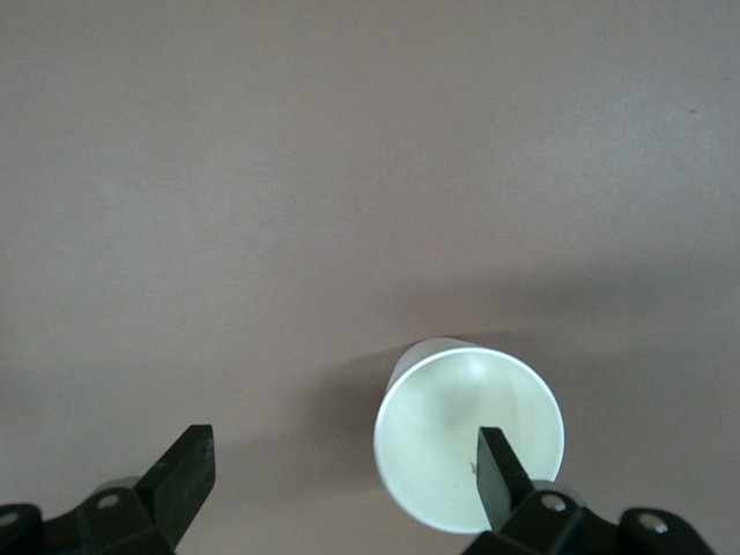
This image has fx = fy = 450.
Give me the range from the camera to the surface at 51,191. Tell me briefly.
Answer: Estimated at 25.9 centimeters.
depth from camera for the surface at 604,172
Tell me briefly.
Answer: That's 25.7 centimeters.
Work out how far the surface at 256,372 is from the camera's viewpoint. Tell me briefly.
Answer: About 26.3 centimeters from the camera.
Report the depth value at the surface at 288,466. Tell me briefly.
Answer: The surface at 288,466 sits about 26.5 centimeters away.
what is distance of the surface at 115,449 to the camera
Tell me briefly.
Answer: I'd say 26.5 centimeters.
